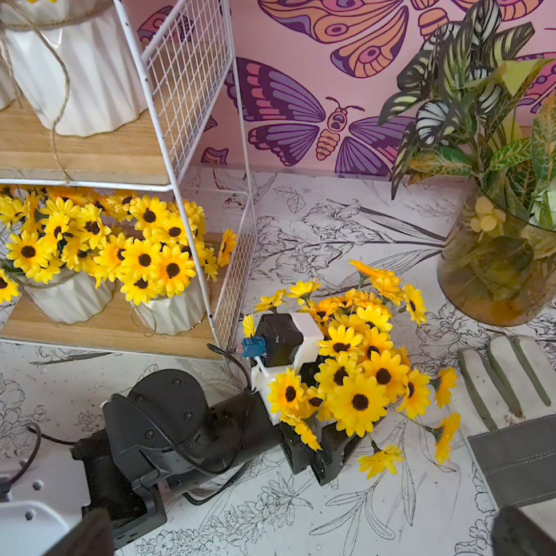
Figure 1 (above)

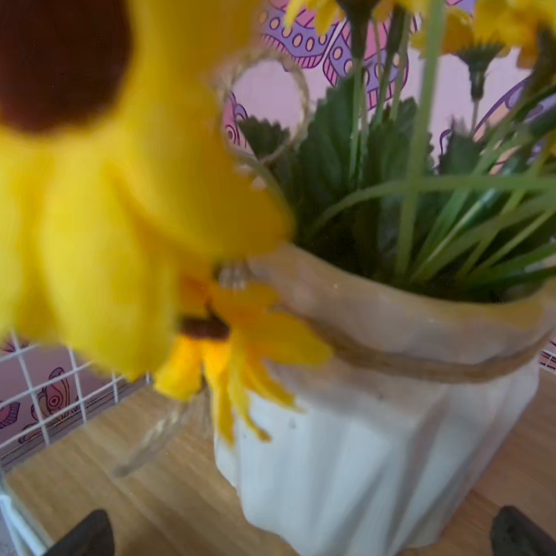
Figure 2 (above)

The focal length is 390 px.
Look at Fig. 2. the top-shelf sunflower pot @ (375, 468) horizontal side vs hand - Right
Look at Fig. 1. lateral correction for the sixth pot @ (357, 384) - Right
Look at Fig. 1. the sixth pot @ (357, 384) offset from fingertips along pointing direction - 168 mm
